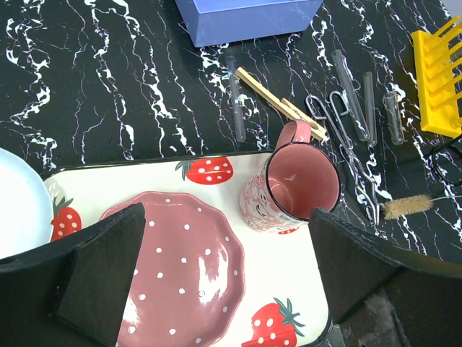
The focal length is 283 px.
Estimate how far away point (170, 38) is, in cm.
45.8
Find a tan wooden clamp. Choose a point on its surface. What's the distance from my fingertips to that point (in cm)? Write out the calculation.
Where the fingertips would meet: at (228, 212), depth ≈ 14.9 cm
Tan wooden clamp: at (285, 108), depth ≈ 45.0 cm
Ahead = object depth - fingertip depth = 45.0 - 14.9 = 30.1 cm
Right of the fingertips ≈ 8.7 cm
Down from the fingertips ≈ -12.7 cm
Straight-line distance = √(ahead² + right² + down²) = √(30.1² + 8.7² + (-12.7)²) = 33.8 cm
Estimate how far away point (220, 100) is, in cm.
44.3
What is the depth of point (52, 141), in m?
0.368
